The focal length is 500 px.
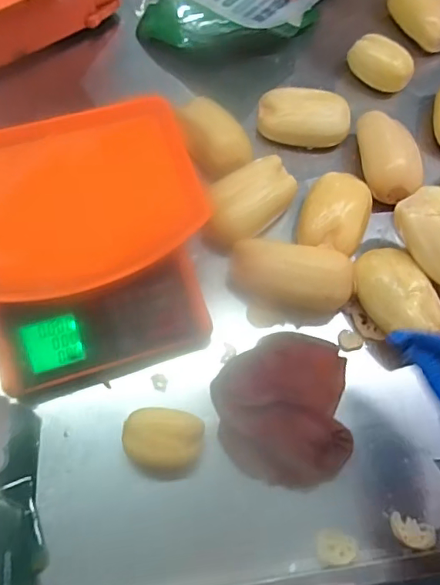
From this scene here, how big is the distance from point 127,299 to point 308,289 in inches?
8.09

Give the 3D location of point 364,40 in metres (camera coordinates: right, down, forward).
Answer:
(0.216, -0.378, 0.730)

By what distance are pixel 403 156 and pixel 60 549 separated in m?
0.60

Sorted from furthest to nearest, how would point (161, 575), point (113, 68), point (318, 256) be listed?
point (113, 68)
point (318, 256)
point (161, 575)

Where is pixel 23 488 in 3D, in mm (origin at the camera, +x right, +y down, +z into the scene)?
(-201, 200, 525)

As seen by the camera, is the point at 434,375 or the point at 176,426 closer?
the point at 434,375

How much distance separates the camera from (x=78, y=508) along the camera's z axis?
52.6 cm

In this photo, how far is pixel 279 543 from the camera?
1.796 feet

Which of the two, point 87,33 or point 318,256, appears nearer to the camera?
point 318,256

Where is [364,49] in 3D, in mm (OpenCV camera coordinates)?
(212, -356, 715)

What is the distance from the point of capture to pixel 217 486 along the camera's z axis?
559 millimetres

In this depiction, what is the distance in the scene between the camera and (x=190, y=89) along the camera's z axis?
74.8 cm

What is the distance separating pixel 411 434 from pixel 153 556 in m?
0.33

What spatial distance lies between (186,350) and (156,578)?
22.8 centimetres

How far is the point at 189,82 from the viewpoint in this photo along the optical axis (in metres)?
0.75

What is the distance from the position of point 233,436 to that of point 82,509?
6.69 inches

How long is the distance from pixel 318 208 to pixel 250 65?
0.977 ft

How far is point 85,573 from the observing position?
0.50m

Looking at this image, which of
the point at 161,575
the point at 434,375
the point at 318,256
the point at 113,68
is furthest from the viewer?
the point at 113,68

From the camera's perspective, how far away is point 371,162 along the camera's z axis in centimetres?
65.8

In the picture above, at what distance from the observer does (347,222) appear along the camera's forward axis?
61.3 centimetres

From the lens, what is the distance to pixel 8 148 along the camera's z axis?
1.798ft

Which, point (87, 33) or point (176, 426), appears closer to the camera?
point (176, 426)
